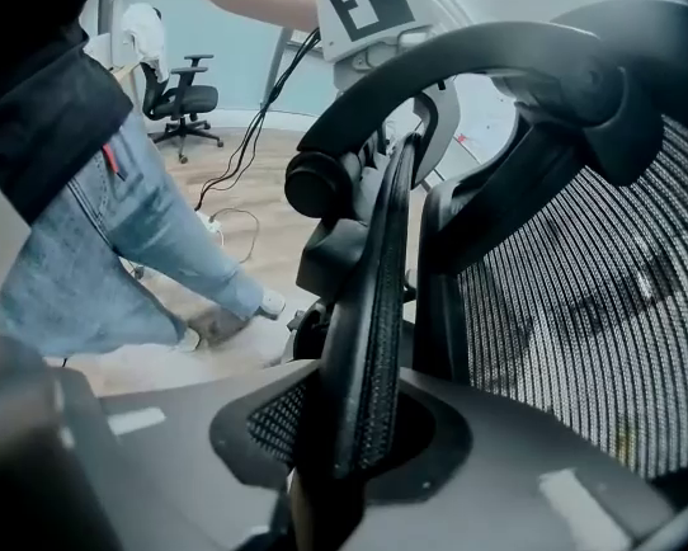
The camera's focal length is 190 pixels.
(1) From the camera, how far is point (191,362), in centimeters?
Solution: about 73.7 centimeters
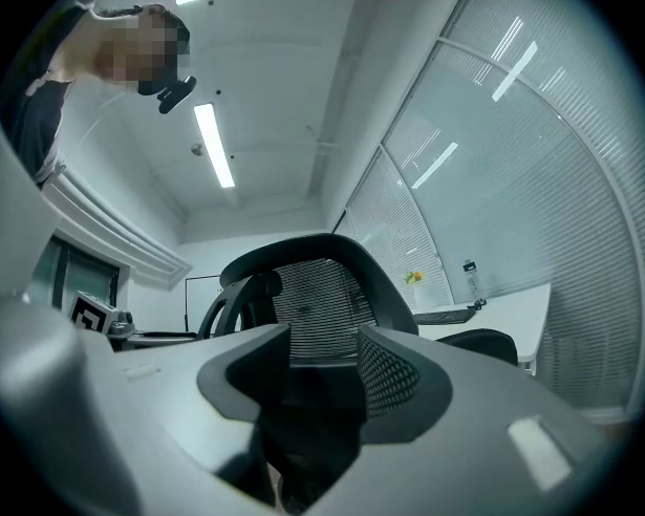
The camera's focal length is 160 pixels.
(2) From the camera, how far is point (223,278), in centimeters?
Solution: about 23.7 centimeters
